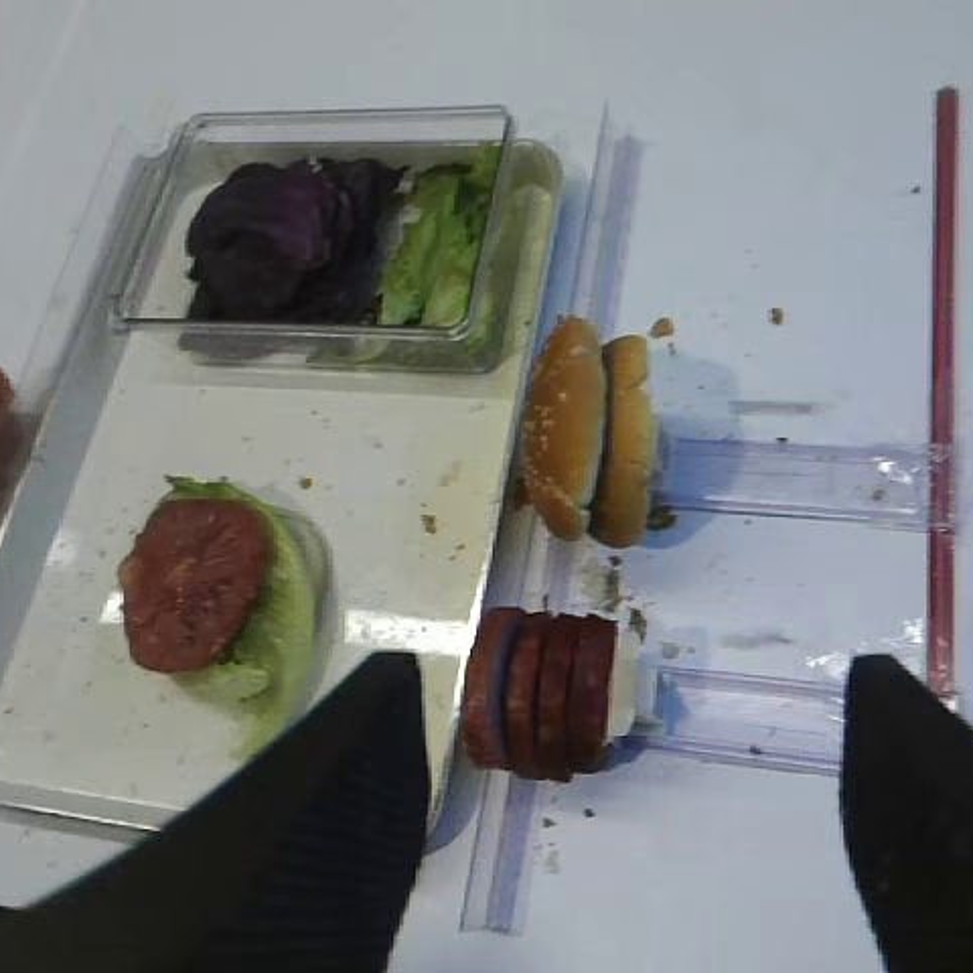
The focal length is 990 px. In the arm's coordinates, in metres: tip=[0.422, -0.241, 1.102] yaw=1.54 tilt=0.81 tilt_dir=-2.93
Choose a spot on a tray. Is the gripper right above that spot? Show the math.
Tray: pixel (390, 457)
Spot straight below the gripper: (814, 833)
Offset right in the image: about -0.195 m
Offset up in the image: about 0.175 m
Image right, in the arm's axes = (cos(yaw), sin(yaw)) = (cos(1.54), sin(1.54)) = (0.031, 1.000)
Image up, in the arm's axes = (-sin(yaw), cos(yaw)) = (-1.000, 0.031)
Move = offset right * image right + offset up * image up = -0.195 * (0.031, 1.000) + 0.175 * (-1.000, 0.031) = (-0.181, -0.190) m
New position = tip + move = (0.422, -0.241) + (-0.181, -0.190) = (0.241, -0.431) m
Distance to move = sqrt((-0.181)^2 + (-0.190)^2) = 0.262 m
Lined up (within 0.02 m)? 0.262 >= 0.02, so no
